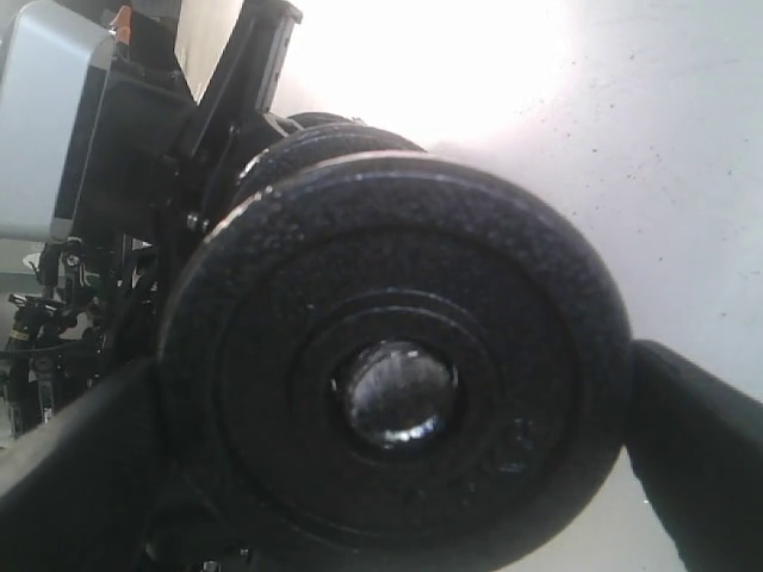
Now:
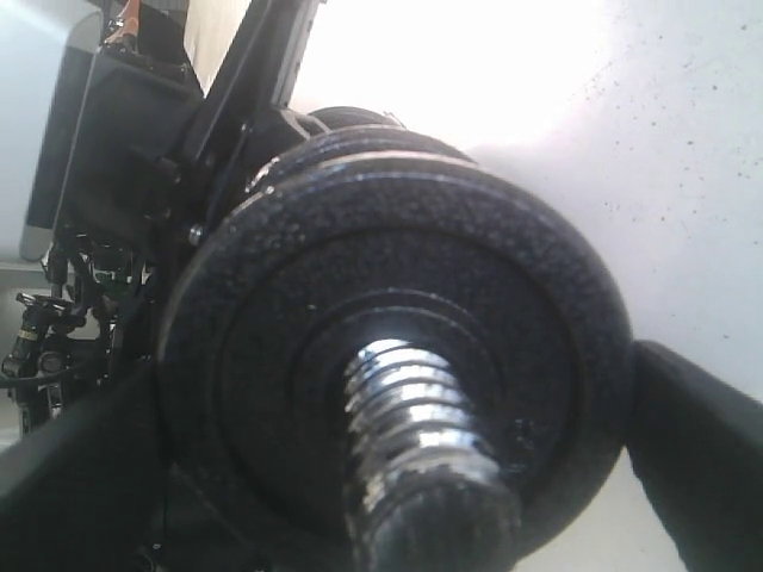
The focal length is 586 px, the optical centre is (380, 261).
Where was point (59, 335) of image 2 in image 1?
[50, 335]
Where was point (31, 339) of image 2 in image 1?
[22, 339]
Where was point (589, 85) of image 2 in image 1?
[528, 94]
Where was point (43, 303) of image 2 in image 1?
[35, 304]
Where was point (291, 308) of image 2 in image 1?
moved
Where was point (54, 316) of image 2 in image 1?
[46, 317]
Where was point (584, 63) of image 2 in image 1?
[525, 75]
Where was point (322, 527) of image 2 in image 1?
on the gripper
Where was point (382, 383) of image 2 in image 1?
moved
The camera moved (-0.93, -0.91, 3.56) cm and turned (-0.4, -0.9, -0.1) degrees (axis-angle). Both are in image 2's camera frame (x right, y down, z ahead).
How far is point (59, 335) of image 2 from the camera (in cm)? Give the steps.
Same point in image 1: (50, 335)
Lens distortion: small
Without the rotation = (50, 335) rotated by (0.4, 0.9, 0.1) degrees = (62, 330)
Disparity in y = 330 − 335 = -5 px, too small to triangulate
Estimated depth ≈ 158.5 cm
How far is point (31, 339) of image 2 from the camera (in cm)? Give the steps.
Same point in image 1: (22, 339)
Lens distortion: small
Without the rotation = (22, 339) rotated by (0.4, 0.9, 0.1) degrees = (35, 334)
Disparity in y = 334 − 339 = -5 px, too small to triangulate
Estimated depth ≈ 154.7 cm
